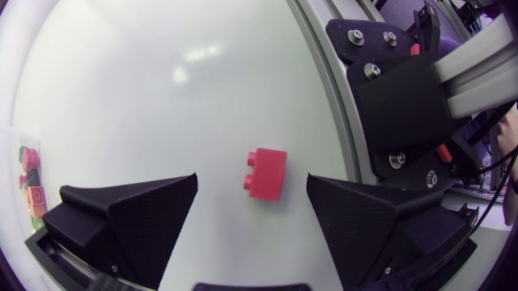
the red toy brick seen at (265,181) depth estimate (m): 0.109
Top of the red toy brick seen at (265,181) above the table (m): 0.032
